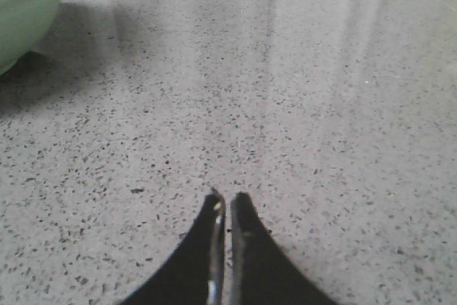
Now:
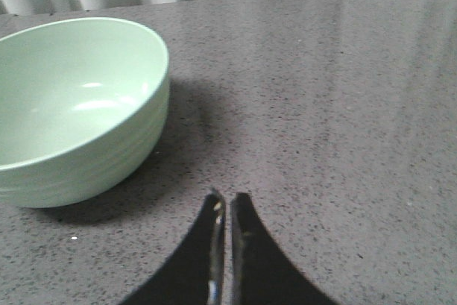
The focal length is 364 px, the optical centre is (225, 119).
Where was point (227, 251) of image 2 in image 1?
moved
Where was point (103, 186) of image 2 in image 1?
out of view
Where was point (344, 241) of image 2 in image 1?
[270, 129]
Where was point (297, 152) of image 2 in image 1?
[222, 59]
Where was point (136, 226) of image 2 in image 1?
[4, 123]
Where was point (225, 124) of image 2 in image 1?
[140, 38]
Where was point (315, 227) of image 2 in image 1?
[237, 117]
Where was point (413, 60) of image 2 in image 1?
out of view
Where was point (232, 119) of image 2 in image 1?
[150, 35]
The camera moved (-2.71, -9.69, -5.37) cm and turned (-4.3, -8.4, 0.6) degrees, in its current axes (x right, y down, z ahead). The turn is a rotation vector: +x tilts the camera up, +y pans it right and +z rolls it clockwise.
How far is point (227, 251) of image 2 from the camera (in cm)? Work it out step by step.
Same point in image 1: it moved, so can't triangulate
Depth by eye ≈ 10.0 cm
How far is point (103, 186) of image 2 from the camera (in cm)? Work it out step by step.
Same point in image 1: out of view, so can't triangulate
Depth by eye ≈ 27.3 cm
